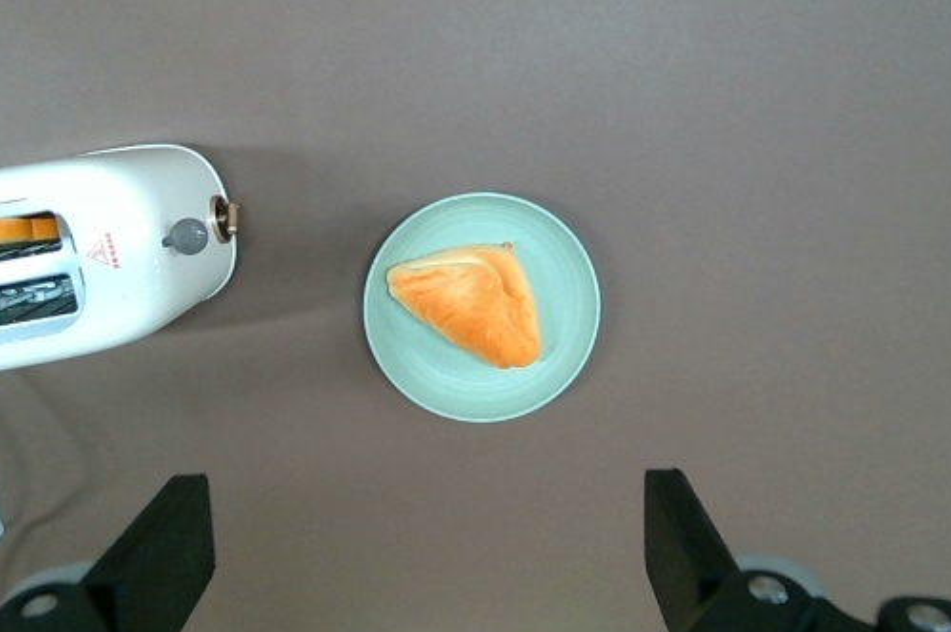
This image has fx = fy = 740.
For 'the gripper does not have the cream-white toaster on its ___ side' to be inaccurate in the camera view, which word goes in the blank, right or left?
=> Left
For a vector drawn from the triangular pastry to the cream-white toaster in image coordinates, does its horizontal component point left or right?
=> Left
